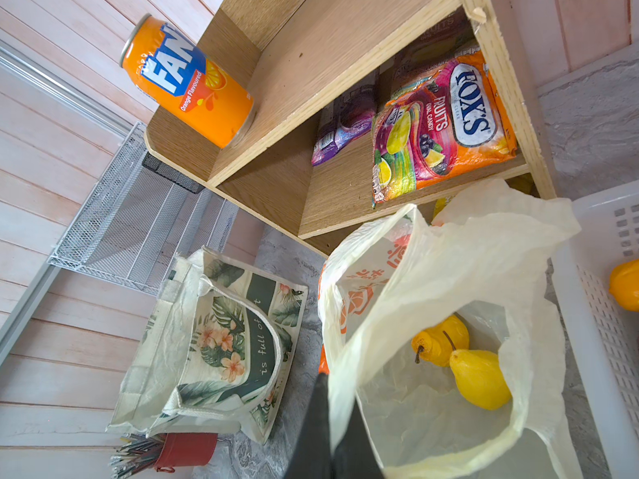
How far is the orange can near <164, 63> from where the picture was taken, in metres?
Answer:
About 0.241m
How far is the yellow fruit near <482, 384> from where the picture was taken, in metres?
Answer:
About 0.279m
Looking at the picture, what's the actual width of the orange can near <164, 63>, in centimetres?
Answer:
About 6.0cm
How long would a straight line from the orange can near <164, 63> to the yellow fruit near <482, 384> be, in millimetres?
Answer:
About 418mm
